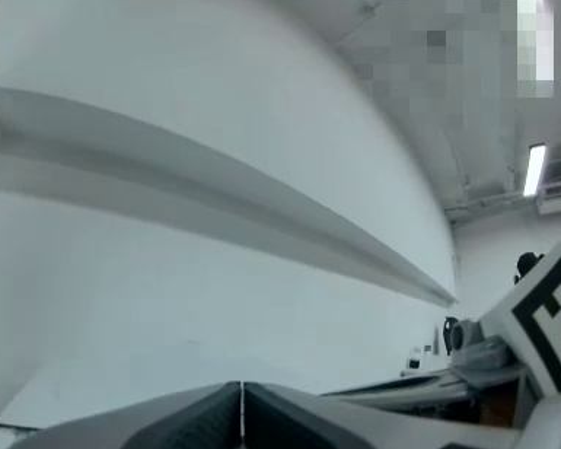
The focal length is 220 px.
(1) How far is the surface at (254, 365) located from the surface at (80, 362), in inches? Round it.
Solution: They're about 18 inches apart.
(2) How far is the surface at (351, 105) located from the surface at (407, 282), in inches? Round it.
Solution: They're about 52 inches apart.
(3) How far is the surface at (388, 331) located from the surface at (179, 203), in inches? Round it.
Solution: They're about 53 inches apart.
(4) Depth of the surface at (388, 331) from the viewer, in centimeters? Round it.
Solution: The depth is 121 centimeters.
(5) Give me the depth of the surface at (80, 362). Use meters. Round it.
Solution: Depth: 0.27 meters.
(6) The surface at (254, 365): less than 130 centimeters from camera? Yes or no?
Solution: yes
